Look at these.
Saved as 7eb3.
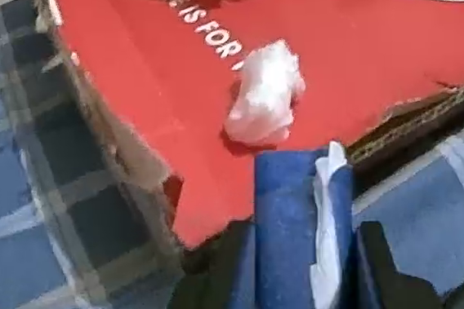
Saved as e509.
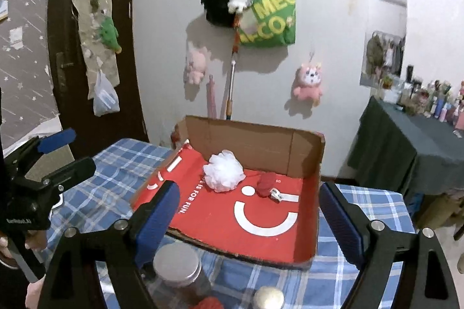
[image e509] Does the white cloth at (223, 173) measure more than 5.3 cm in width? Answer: yes
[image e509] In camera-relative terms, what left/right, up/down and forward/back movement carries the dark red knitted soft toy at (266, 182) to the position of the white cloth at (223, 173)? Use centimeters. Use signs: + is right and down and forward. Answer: -10, -2, -2
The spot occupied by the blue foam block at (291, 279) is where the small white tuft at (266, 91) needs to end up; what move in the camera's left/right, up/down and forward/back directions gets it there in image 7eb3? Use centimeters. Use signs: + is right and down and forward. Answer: +1, +5, -9
